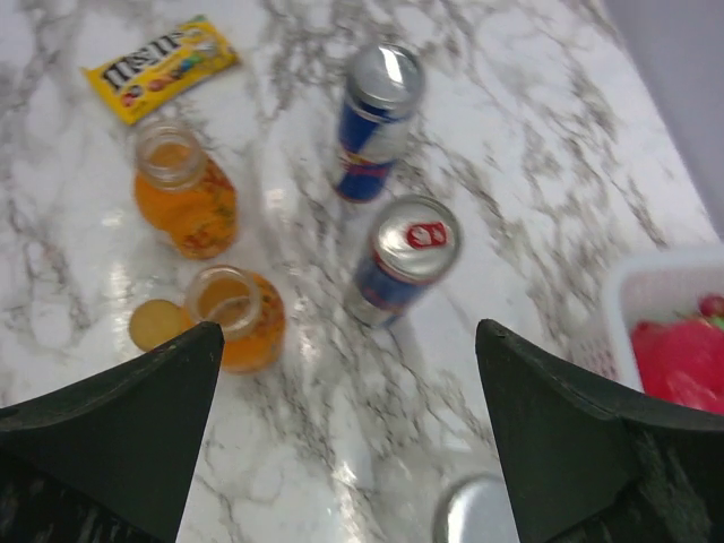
Q1. To nudge the silver-grey lid seen at (473, 514) with the gripper, which way should the gripper head, left or right, from the camera's view?
(a) left (b) right
A1. (b) right

Q2. Sweeping sideways from the photo's centre, which direction gets you to the basket seen at (657, 287) before you hit the edge, right or left?
(a) right (b) left
A2. (a) right

Q3. A card covers exactly one half of the image, right or left. Which half must it be if the part of the basket seen at (657, 287) is hidden?
(a) right (b) left
A3. (a) right

Q4. Judging by the camera image, is 'the gripper is not to the right of the silver-grey lid seen at (473, 514)' false or true?
(a) true (b) false
A4. (a) true

